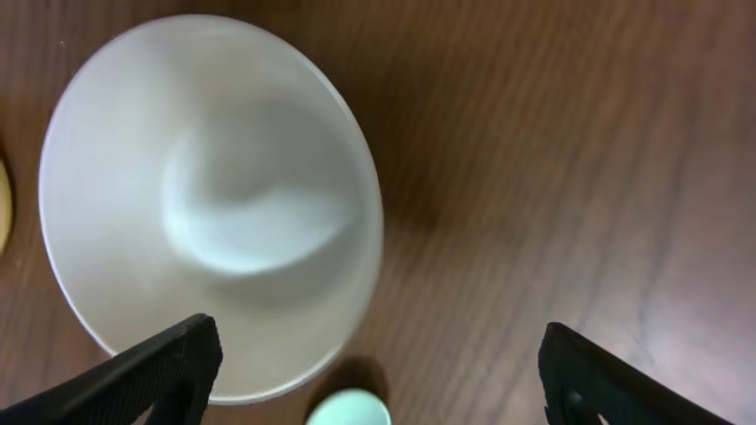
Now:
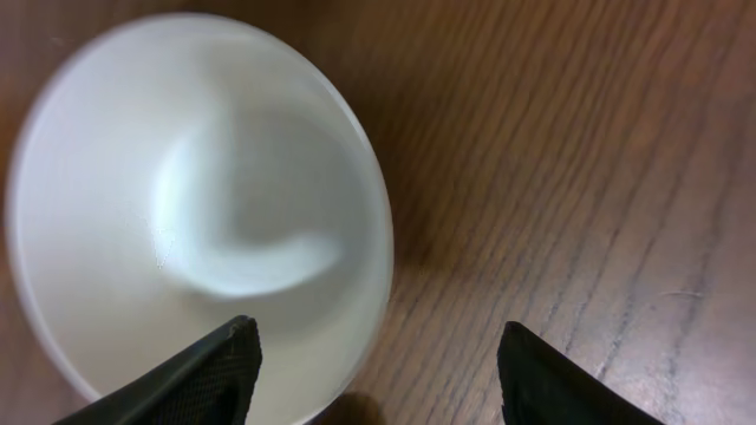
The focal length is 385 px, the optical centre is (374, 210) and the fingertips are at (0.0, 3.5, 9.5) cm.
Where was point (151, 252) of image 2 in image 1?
[165, 240]
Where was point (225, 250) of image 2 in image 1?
[230, 233]
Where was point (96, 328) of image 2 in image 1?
[122, 308]
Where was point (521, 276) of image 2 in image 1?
[504, 241]
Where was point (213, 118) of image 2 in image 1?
[211, 112]
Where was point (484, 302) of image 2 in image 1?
[473, 267]
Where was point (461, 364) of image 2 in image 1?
[453, 324]
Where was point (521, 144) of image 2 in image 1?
[500, 118]
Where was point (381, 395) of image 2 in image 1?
[383, 357]
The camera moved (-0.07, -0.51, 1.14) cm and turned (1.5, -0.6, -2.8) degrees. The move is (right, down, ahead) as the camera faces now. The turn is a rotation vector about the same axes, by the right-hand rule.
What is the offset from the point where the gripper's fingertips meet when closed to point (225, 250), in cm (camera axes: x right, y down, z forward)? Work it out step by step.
Same point in image 1: (230, 233)
Lens distortion: small
With the camera's turn undone = (230, 233) rotated by (-1.5, 0.6, 2.8) degrees = (233, 236)
Shift in y = 236 − 250 = -14 px
Pixels from centre = 236 − 210 = 26 px
Depth = (focal length × move down − pixels from centre × move ahead) / shift = (385 × (-0.51) − 26 × 1.14) / (-14) = (-196.35 − 29.64) / (-14) = -225.99 / (-14) = 16.1 cm
Right of the camera = (x − centre x) × depth / focal length = (225 − 374) × 16.1 / 385 = -6.2 cm
Down from the camera = (y − centre y) × depth / focal length = (250 − 210) × 16.1 / 385 = 1.7 cm
From the fingertips = (right, down, depth) − fingertips = (-6.2, 1.7, 16.1) − (0.0, 3.5, 9.5) = (-6.2, -1.8, 6.6) cm
Would closing now pinch that exact spot? no
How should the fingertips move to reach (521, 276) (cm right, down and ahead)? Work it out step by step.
Same point in image 1: (504, 241)
Lens distortion: small
With the camera's turn undone = (504, 241) rotated by (-1.5, 0.6, 2.8) degrees = (507, 258)
Shift in y = 258 − 276 = -18 px
Pixels from centre = 258 − 210 = 48 px
Depth = (focal length × move down − pixels from centre × move ahead) / shift = (385 × (-0.51) − 48 × 1.14) / (-18) = (-196.35 − 54.72) / (-18) = -251.07 / (-18) = 13.9 cm
Right of the camera = (x − centre x) × depth / focal length = (521 − 374) × 13.9 / 385 = 5.3 cm
Down from the camera = (y − centre y) × depth / focal length = (276 − 210) × 13.9 / 385 = 2.4 cm
From the fingertips = (right, down, depth) − fingertips = (5.3, 2.4, 13.9) − (0.0, 3.5, 9.5) = (5.3, -1.1, 4.4) cm
Would closing now pinch that exact spot? no
